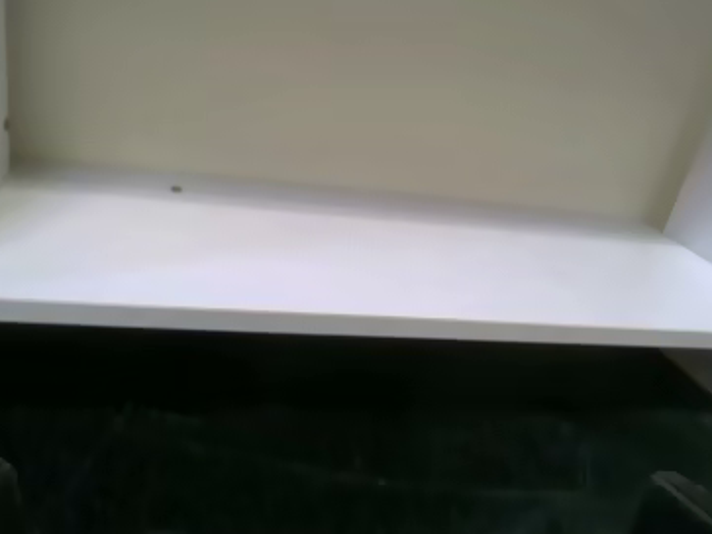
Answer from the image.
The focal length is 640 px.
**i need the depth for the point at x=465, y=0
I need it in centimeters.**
48 cm.

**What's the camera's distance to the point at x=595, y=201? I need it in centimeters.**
59 cm.

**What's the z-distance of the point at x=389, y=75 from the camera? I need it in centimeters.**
50 cm.

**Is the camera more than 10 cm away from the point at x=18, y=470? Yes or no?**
Yes.

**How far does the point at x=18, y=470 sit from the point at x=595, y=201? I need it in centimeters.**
50 cm.

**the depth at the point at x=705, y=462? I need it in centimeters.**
43 cm.

